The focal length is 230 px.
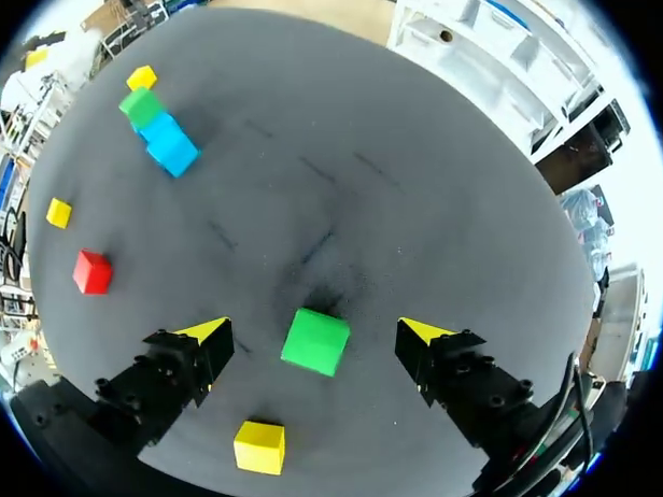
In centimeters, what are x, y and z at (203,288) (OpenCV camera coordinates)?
(-8.9, 2.9, 14.1)

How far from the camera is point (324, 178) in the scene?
0.159 m

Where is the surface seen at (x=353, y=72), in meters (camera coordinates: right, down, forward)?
(0.025, -0.183, 0.184)

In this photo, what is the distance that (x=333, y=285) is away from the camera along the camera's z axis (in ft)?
0.478

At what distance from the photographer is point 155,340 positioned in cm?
6.0

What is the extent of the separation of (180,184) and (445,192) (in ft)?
0.713

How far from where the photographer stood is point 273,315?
140mm

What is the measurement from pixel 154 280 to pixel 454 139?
0.289 metres

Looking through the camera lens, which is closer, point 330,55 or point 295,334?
point 295,334

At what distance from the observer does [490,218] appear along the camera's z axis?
0.161 meters

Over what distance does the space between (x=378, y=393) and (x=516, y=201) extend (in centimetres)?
21.1

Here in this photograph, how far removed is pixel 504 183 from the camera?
0.169 meters

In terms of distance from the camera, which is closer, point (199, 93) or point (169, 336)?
point (169, 336)

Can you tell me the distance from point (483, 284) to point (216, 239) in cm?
20.6

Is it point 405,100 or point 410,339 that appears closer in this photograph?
point 410,339

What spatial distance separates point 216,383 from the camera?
128 mm

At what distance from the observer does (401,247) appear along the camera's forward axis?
15.2 centimetres
